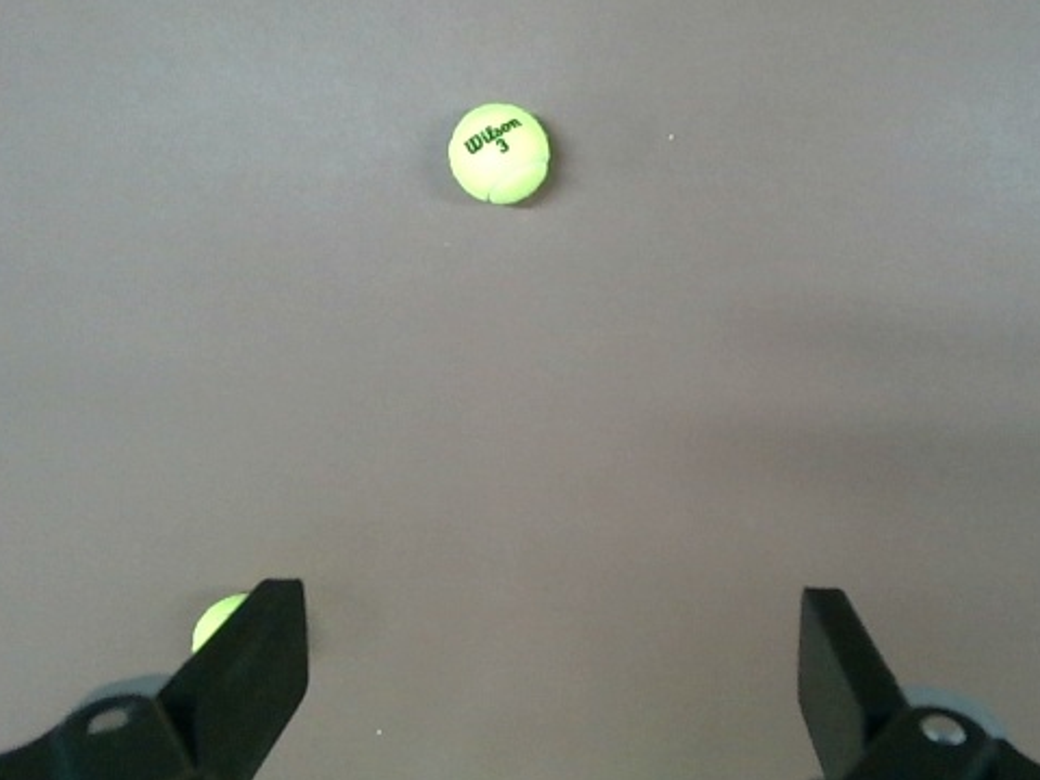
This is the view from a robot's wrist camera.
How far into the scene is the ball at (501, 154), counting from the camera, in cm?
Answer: 55.4
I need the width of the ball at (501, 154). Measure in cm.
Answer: 6.7
